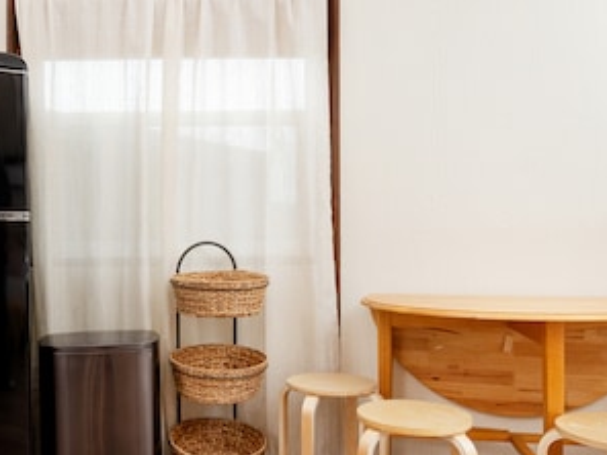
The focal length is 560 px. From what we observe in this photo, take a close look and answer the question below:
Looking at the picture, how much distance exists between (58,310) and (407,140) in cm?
167

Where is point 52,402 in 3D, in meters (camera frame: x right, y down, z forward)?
(-0.92, 0.64, 1.88)

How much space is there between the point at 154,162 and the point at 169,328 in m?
0.72

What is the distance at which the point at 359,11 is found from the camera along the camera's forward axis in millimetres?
2636

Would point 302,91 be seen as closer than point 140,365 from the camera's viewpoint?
No

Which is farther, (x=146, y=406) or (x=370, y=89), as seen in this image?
(x=370, y=89)

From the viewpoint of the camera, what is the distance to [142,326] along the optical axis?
2.30 meters

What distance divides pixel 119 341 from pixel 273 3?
62.3 inches

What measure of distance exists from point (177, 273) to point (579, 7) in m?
1.93

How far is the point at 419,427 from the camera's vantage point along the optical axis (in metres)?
1.73

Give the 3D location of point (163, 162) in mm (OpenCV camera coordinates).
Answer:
(-620, -279, 2356)

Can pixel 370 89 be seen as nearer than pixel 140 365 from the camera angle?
No

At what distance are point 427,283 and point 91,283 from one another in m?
1.44

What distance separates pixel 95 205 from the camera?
7.48 ft

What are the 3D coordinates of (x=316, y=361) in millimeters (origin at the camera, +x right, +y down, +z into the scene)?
(31, 579, 2471)

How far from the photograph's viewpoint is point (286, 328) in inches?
98.1

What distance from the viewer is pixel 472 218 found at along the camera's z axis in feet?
8.40

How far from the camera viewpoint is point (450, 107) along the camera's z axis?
2.59 meters

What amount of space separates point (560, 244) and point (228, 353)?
1399mm

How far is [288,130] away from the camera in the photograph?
8.16 feet

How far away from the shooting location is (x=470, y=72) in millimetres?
2582
